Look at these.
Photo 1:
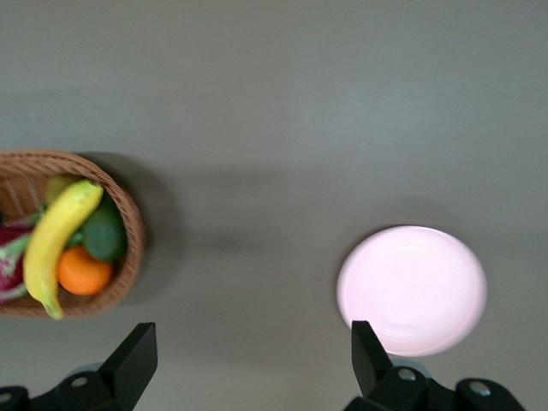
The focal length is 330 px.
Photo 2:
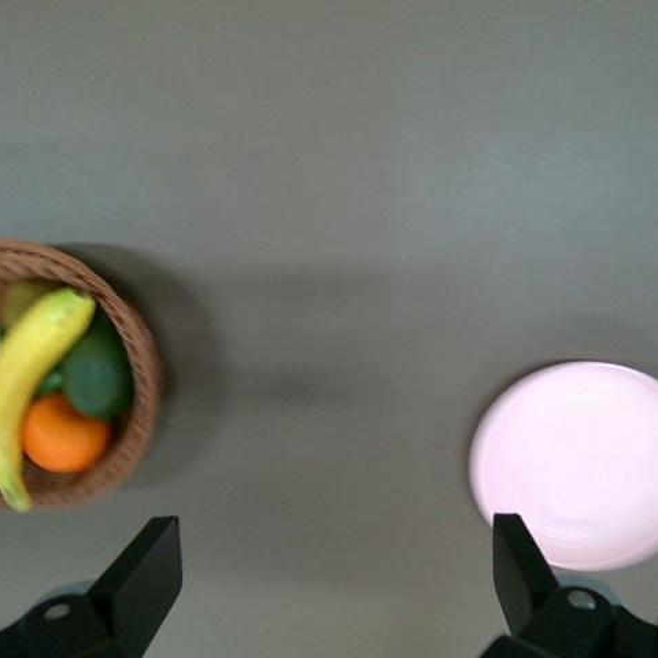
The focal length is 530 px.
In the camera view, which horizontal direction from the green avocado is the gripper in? right
